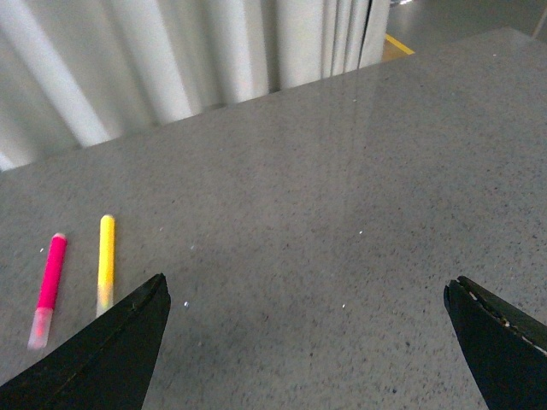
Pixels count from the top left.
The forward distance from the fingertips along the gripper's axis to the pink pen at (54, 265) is 0.219 m.
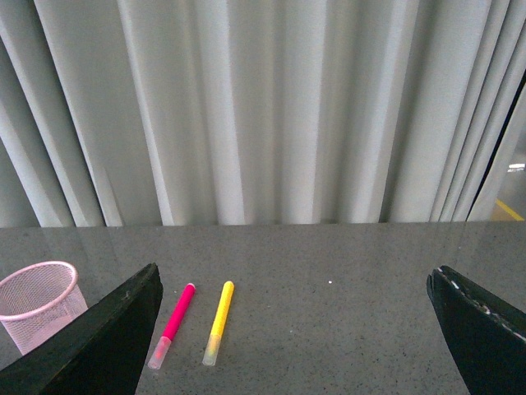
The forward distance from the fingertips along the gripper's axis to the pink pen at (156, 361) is 0.164 m.
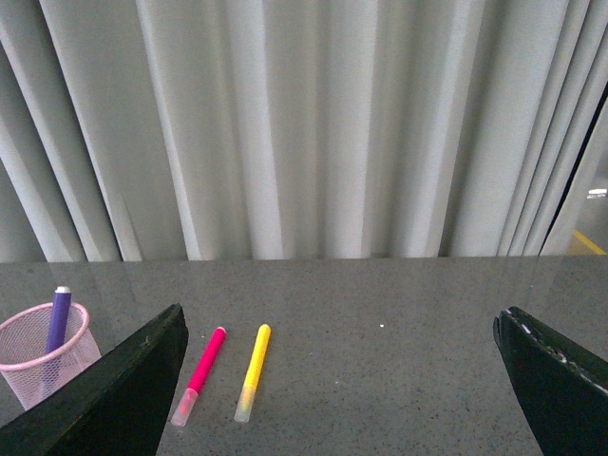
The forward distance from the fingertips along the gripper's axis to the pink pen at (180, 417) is 0.162 m.
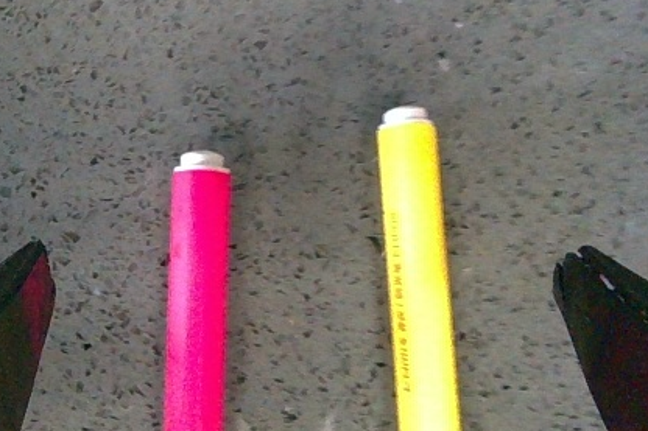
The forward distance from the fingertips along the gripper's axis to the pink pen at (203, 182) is 0.058 m.
